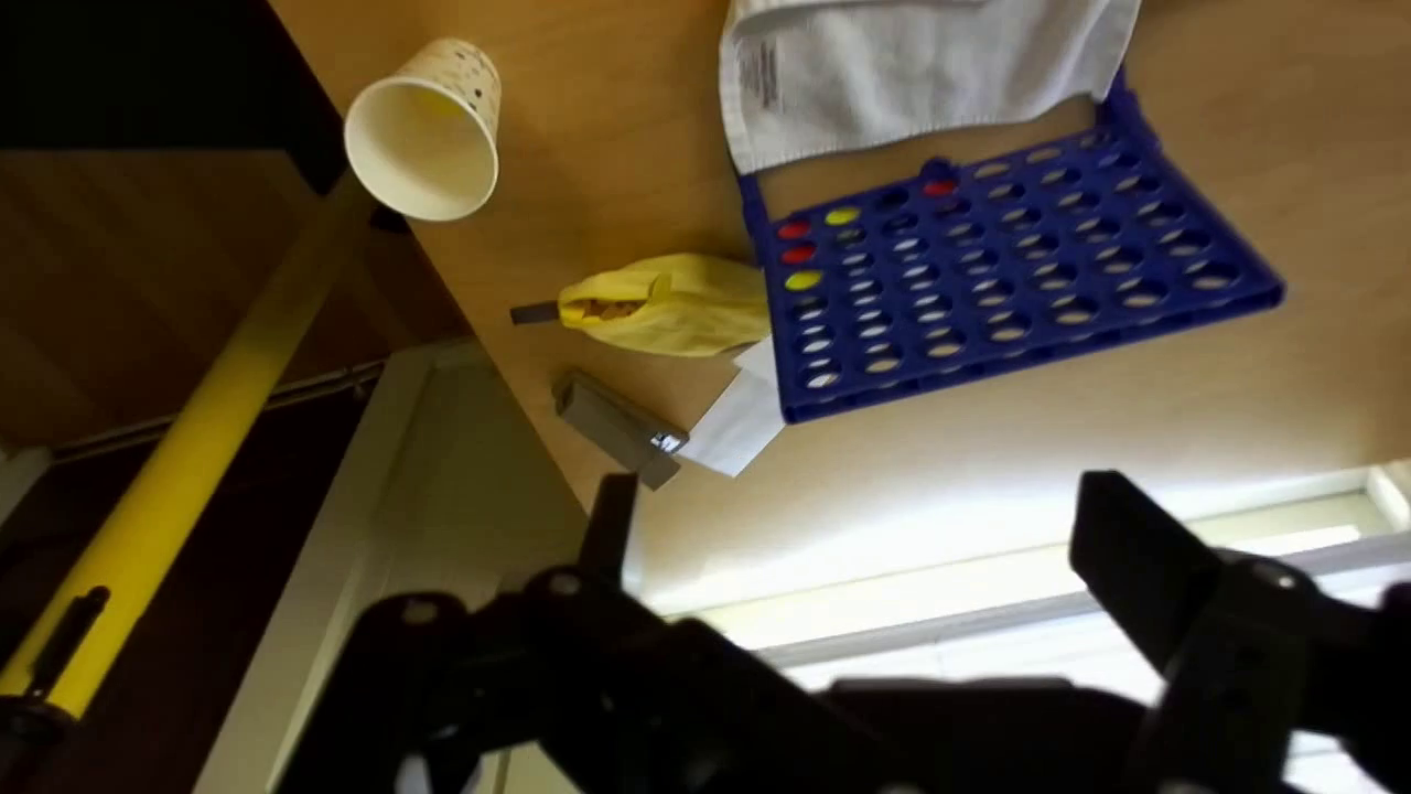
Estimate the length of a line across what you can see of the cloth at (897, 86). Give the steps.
Physical size ≈ 26.9 cm
Endpoints: (719, 86), (1109, 86)
Size in pixels = 1109 - 719 = 390 px
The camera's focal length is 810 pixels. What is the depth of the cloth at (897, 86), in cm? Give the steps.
Depth = focal length · physical size / size in pixels = 810 · 26.9 / 390 = 55.9 cm
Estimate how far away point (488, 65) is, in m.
0.556
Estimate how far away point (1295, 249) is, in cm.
68.1
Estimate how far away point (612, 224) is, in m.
0.652
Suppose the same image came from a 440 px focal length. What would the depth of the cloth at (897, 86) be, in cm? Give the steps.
Depth = focal length · physical size / size in pixels = 440 · 26.9 / 390 = 30.3 cm
